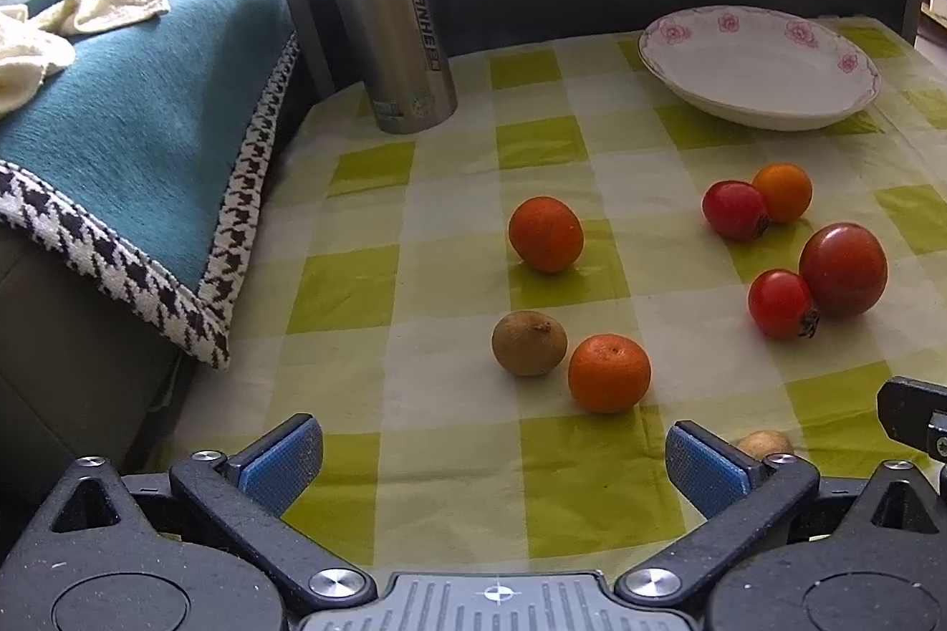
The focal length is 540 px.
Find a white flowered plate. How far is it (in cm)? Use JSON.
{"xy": [756, 67], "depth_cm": 35.0}
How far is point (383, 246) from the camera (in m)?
0.287
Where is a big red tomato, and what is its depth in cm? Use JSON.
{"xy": [843, 268], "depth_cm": 19.3}
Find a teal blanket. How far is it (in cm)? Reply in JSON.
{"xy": [135, 165], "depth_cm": 20.5}
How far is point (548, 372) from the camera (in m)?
0.219
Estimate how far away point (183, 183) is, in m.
0.241
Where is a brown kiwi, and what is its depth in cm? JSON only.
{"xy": [529, 342], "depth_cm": 20.7}
